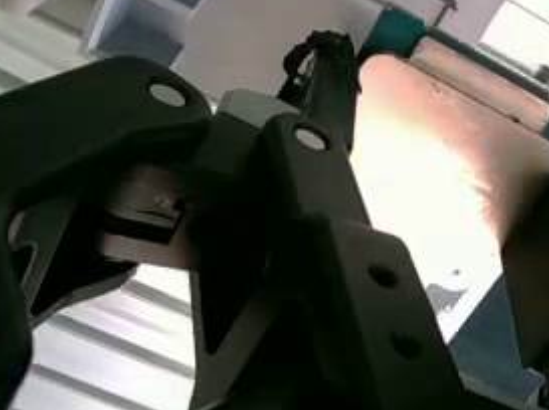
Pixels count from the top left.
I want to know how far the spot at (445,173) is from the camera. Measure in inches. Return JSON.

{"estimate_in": 6.0}

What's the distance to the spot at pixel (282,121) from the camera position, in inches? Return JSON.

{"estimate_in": 4.5}

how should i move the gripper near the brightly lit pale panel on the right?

move slowly and keep the black fingers from scraping the panel, since the glare makes its surface hard to see.

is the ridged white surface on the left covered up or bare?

mostly bare, behind the gripper

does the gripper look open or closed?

it looks mostly closed, with the black fingers close together.

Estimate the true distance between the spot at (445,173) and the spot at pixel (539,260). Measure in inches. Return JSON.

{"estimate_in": 1.0}

